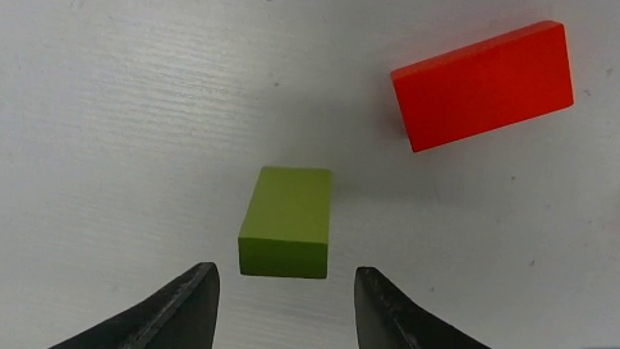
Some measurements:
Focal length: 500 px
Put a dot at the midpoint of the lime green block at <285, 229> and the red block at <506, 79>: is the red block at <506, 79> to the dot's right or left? Right
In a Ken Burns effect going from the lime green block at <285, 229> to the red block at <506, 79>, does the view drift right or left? Right
